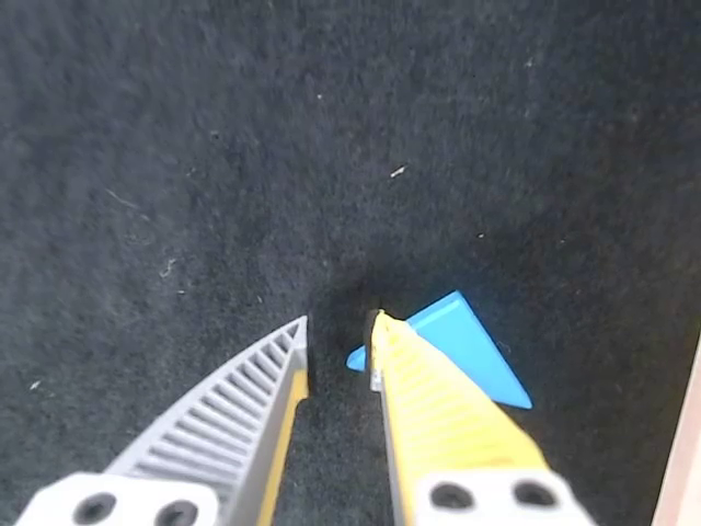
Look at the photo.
quick q: the point at x=474, y=116 under 30 centimetres from the cam? Answer yes or no.

yes

Is the point at x=539, y=34 more than 20 centimetres from where the picture was taken? Answer yes or no.

no

depth of the point at x=121, y=295
Use cm. A rough figure will do. Spell it out.

thirteen centimetres

What's the range from the camera to the point at x=301, y=47 in cm? A rough figure will do. Spell it out.

twelve centimetres

Which one is farther, camera-wise: the point at x=58, y=167 or the point at x=196, y=421?

the point at x=58, y=167

depth from camera for the point at x=197, y=93
Use cm. A rough figure will do. Spell it out.

thirteen centimetres

